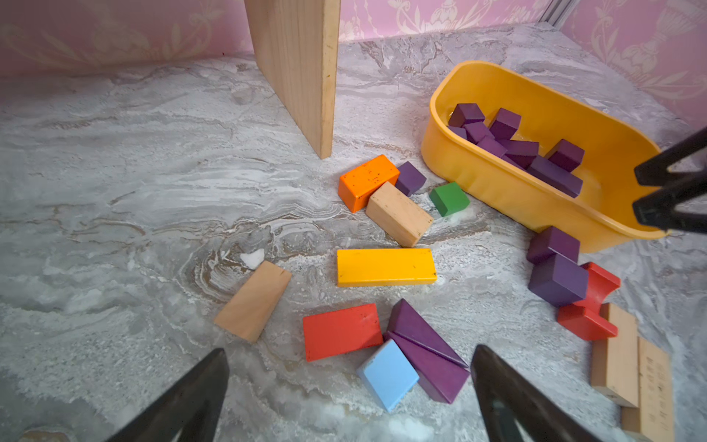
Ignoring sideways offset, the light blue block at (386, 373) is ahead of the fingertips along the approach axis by 4 centimeters.
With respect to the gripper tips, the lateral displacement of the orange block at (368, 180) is 2 centimeters to the right.
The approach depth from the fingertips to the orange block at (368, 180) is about 18 centimeters.
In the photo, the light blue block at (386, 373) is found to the right of the gripper.
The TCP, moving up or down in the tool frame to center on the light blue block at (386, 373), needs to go 8 centimeters down.
